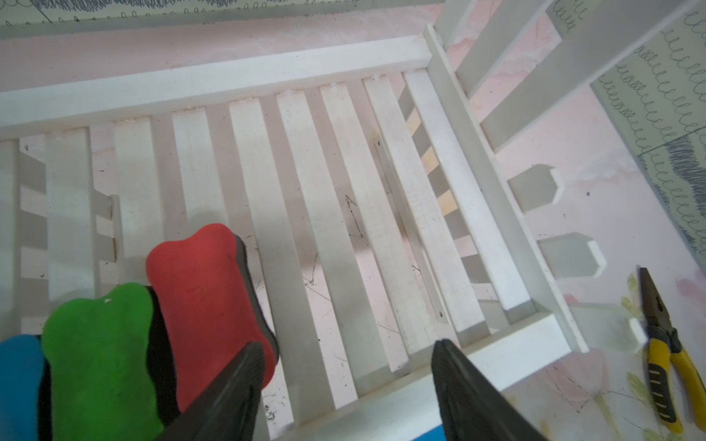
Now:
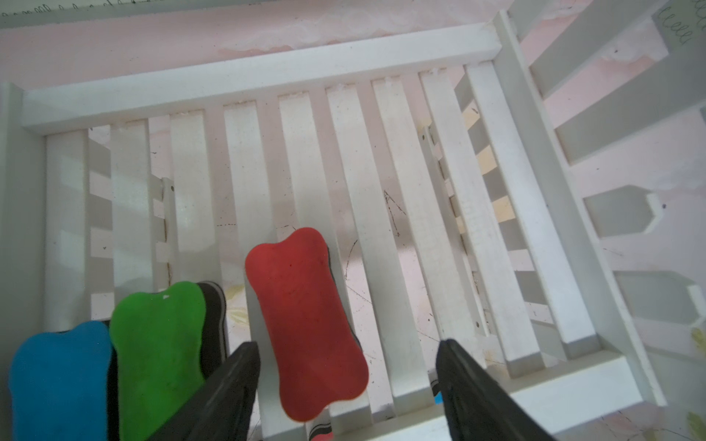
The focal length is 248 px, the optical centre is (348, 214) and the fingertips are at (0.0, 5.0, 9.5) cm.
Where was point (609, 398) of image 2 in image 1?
[544, 351]
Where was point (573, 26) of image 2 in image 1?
[484, 32]
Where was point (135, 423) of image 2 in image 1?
[71, 438]
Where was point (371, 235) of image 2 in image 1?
[324, 227]
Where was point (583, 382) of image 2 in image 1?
[522, 340]
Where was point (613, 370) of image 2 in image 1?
[545, 327]
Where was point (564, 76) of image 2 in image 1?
[482, 76]
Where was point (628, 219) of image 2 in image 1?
[541, 192]
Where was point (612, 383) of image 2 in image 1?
[545, 338]
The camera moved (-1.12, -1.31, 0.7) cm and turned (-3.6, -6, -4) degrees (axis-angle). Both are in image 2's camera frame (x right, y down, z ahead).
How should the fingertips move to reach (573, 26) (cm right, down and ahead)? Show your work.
Same point in image 1: (484, 32)
Lens distortion: small, but non-square pixels can throw off triangulation
Depth by eye ≈ 12.1 cm
Right of the camera ≈ 11.1 cm
Down from the camera ≈ -8.7 cm
Offset = (right, down, depth) − fingertips = (11.1, -8.7, 12.1) − (0.0, 5.0, 9.5) = (11.1, -13.7, 2.6) cm
Would closing now pinch that exact spot? no
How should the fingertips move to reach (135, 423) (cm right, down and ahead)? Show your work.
Same point in image 1: (71, 438)
Lens distortion: small
Corrected for the turn = (71, 438) rotated by (3.6, 6, 4) degrees = (122, 375)
Parallax in y = 375 − 423 = -48 px
Pixels from centre = 375 − 214 = 161 px
Depth = (focal length × move down − pixels from centre × move ahead) / parallax = (248 × (-1.31) − 161 × 0.7) / (-48) = (-324.88 − 112.7) / (-48) = -437.58 / (-48) = 9.1 cm
Right of the camera ≈ -7.9 cm
Down from the camera ≈ 7.2 cm
Offset = (right, down, depth) − fingertips = (-7.9, 7.2, 9.1) − (0.0, 5.0, 9.5) = (-7.9, 2.2, -0.4) cm
Would closing now pinch that exact spot? no
